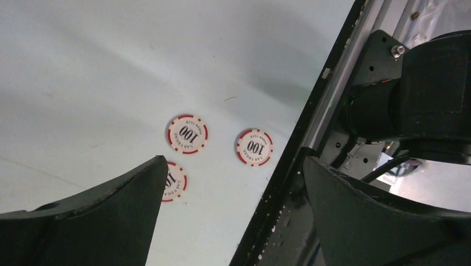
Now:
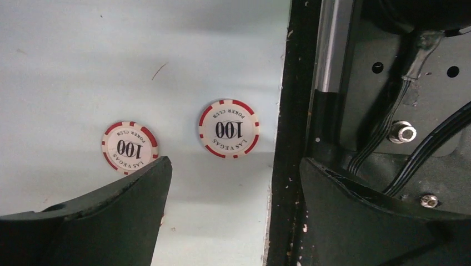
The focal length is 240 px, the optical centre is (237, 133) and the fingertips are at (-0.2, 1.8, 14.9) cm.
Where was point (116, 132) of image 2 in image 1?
[186, 120]
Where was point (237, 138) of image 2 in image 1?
[258, 154]
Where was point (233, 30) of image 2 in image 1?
[277, 97]
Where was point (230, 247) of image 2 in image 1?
[219, 231]
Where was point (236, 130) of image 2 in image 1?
[259, 150]
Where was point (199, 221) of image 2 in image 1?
[206, 203]
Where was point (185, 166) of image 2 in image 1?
[219, 159]
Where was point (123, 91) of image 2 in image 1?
[203, 99]
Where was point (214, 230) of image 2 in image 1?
[213, 213]
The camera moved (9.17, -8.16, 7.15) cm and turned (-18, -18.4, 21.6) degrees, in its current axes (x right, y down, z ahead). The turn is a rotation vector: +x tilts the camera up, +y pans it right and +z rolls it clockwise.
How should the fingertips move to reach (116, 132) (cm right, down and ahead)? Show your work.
Match in image 1: (186, 120)
Lens distortion: small
With the camera's turn undone = (186, 120) rotated by (18, 18.4, -21.6) degrees = (246, 49)
Shift in x = 246 - 116 = 130 px
Pixels from centre = 246 - 237 = 9 px
Depth = (focal length * move right - pixels from centre * move ahead) / shift = (240 * 9.17 - 9 * 7.15) / 130 = (2200.8 - 64.35) / 130 = 2136.45 / 130 = 16.4 cm
Right of the camera = (x - centre x) * depth / focal length = (116 - 237) * 16.4 / 240 = -8.3 cm
Down from the camera = (y - centre y) * depth / focal length = (132 - 133) * 16.4 / 240 = -0.1 cm
From the fingertips = (right, down, depth) - fingertips = (-8.3, -0.1, 16.4) - (-0.2, 1.8, 14.9) = (-8.1, -1.9, 1.5) cm
Would the fingertips close on that exact spot? no
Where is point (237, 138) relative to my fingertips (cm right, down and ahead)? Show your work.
Match in image 1: (258, 154)
Lens distortion: small
With the camera's turn undone = (258, 154) rotated by (18, 18.4, -21.6) degrees = (333, 51)
Shift in x = 333 - 237 = 96 px
Pixels from centre = 333 - 237 = 96 px
Depth = (focal length * move right - pixels from centre * move ahead) / shift = (240 * 9.17 - 96 * 7.15) / 96 = (2200.8 - 686.4) / 96 = 1514.4 / 96 = 15.8 cm
Right of the camera = (x - centre x) * depth / focal length = (237 - 237) * 15.8 / 240 = 0.0 cm
Down from the camera = (y - centre y) * depth / focal length = (138 - 133) * 15.8 / 240 = 0.3 cm
From the fingertips = (right, down, depth) - fingertips = (0.0, 0.3, 15.8) - (-0.2, 1.8, 14.9) = (0.2, -1.5, 0.9) cm
Would the fingertips close on that exact spot? no
